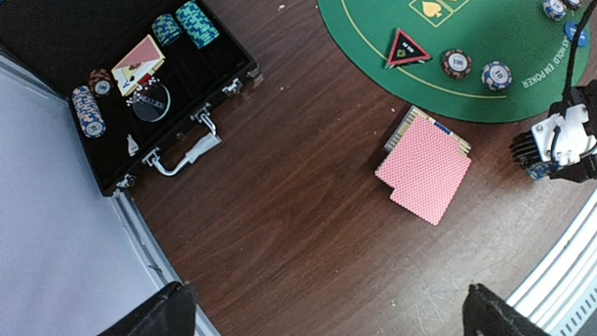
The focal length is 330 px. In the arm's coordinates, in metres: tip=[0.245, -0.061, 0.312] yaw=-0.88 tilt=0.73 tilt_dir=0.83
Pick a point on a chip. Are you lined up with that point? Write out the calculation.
Chip: pixel (457, 62)
Going straight down, the gripper lands at: (356, 253)
Gap right in the picture ≈ 0.143 m
Gap up in the picture ≈ 0.241 m
Picture right, in the arm's axes = (cos(yaw), sin(yaw)) = (cos(-0.88), sin(-0.88)) = (0.637, -0.771)
Picture up, in the arm's axes = (-sin(yaw), cos(yaw)) = (0.771, 0.637)
Move = gap right * picture right + gap up * picture up = 0.143 * (0.637, -0.771) + 0.241 * (0.771, 0.637) = (0.277, 0.043) m
Target = tip + move = (0.245, -0.061) + (0.277, 0.043) = (0.522, -0.018) m
Length of the move = sqrt(0.277^2 + 0.043^2) = 0.280 m
Lined up (within 0.02 m)? 0.280 >= 0.02, so no
